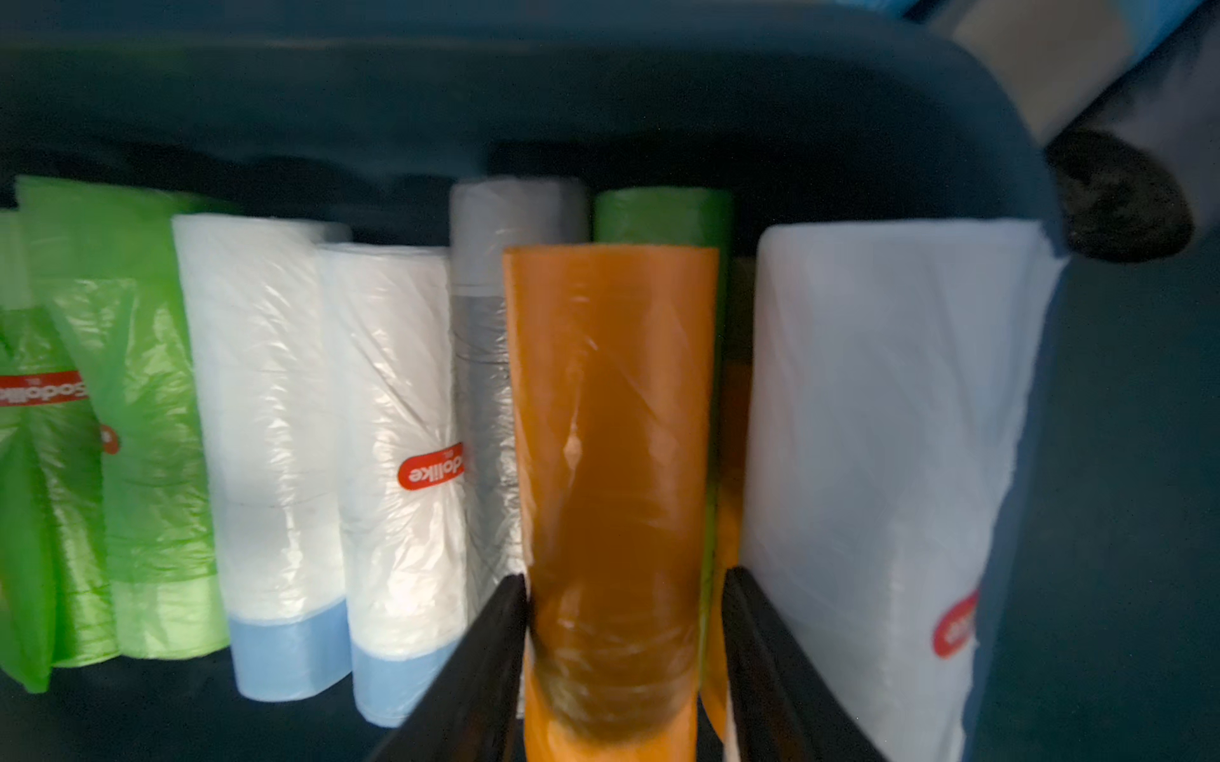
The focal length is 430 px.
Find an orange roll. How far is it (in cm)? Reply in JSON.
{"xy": [612, 310], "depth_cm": 7.2}
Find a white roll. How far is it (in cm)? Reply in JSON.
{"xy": [900, 313], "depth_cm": 6.8}
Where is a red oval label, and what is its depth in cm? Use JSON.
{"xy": [429, 469], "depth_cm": 12.9}
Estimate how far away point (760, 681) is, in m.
0.073
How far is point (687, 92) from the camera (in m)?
0.095
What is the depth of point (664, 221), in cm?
11.4
